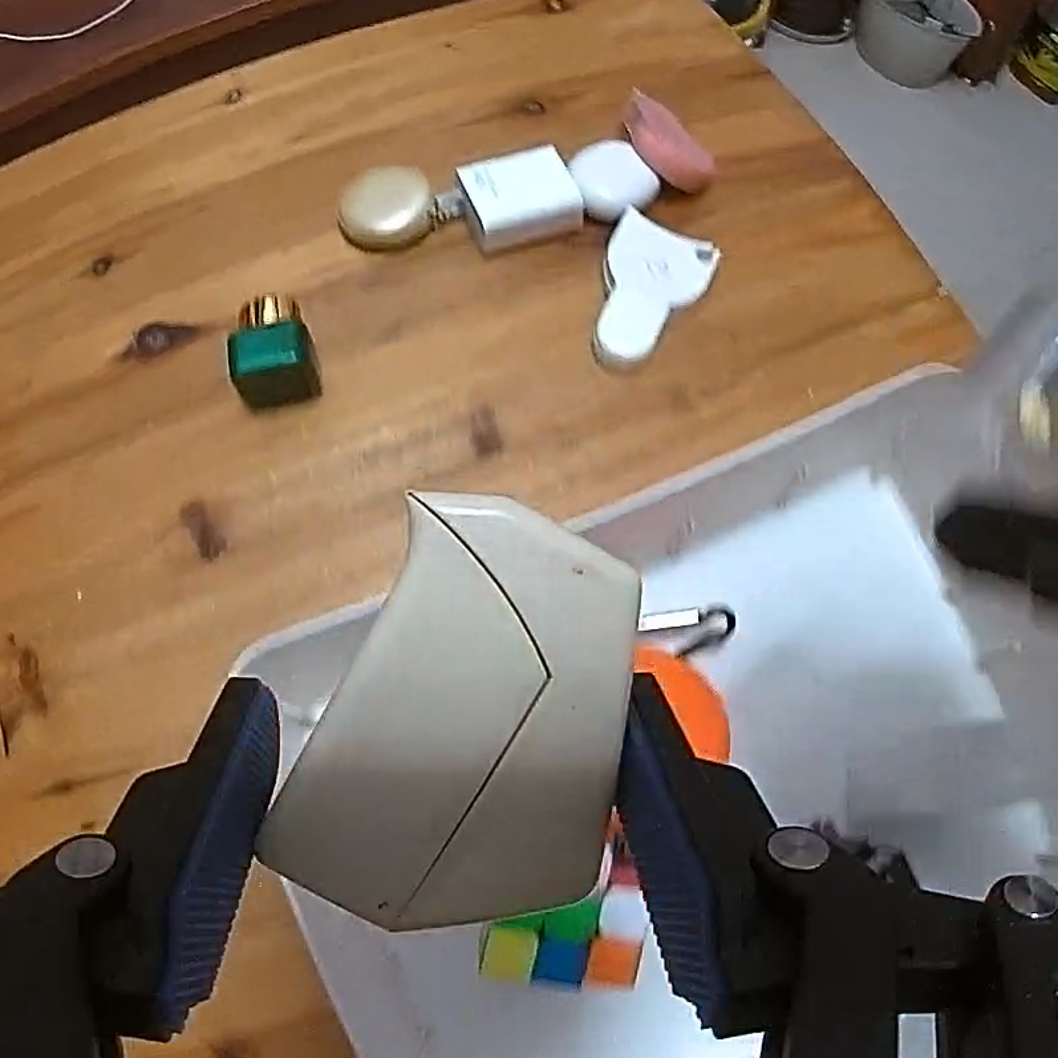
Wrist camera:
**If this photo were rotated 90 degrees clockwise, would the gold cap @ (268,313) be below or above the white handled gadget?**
above

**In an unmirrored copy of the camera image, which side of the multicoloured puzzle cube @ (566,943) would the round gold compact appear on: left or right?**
left

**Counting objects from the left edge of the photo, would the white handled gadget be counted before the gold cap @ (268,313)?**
no

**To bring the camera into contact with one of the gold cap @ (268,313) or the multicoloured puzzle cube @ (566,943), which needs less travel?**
the multicoloured puzzle cube

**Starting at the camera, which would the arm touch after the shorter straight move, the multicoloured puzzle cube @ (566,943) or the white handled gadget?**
the multicoloured puzzle cube

